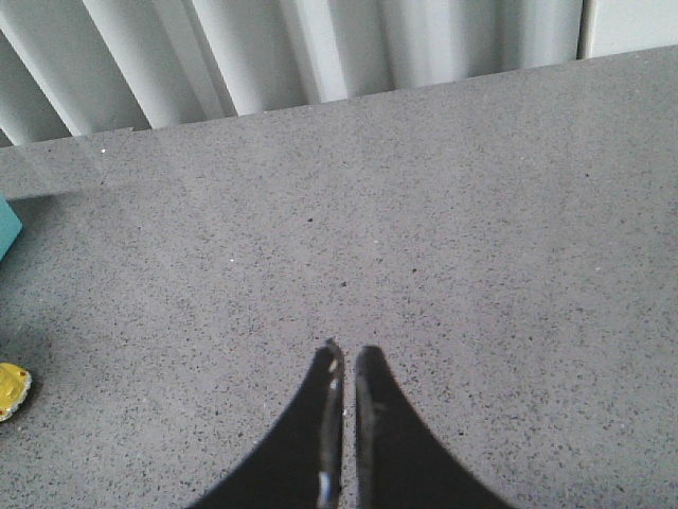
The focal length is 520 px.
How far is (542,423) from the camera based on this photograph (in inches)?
12.66

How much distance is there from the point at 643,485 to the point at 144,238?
46.5cm

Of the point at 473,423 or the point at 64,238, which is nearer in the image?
the point at 473,423

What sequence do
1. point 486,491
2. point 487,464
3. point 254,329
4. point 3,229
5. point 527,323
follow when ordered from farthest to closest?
point 3,229 > point 254,329 > point 527,323 > point 487,464 > point 486,491

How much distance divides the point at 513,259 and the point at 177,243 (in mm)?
317

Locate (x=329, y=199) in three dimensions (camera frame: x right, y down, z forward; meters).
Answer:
(-0.013, -0.043, 0.514)

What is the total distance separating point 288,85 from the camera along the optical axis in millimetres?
658

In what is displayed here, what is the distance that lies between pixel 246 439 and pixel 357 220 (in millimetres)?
218

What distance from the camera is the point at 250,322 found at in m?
0.43

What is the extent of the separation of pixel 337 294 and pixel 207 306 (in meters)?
0.12

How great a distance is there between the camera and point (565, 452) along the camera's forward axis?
30.8 centimetres

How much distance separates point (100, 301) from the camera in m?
0.48

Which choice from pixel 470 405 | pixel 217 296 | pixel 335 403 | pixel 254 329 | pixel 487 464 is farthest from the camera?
pixel 217 296

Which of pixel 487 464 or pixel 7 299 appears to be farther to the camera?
pixel 7 299

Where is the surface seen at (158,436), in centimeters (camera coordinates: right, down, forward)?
(-13.2, 13.8, 37.3)

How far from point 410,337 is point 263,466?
32.1cm

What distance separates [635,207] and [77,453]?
0.47 m

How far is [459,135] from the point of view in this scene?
541mm

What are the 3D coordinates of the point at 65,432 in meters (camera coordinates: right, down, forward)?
(-0.207, 0.141, 0.391)

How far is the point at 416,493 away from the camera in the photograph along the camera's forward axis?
6.3 centimetres

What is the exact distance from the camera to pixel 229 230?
1.688 ft

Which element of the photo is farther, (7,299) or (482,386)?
(7,299)

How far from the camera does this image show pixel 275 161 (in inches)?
22.88
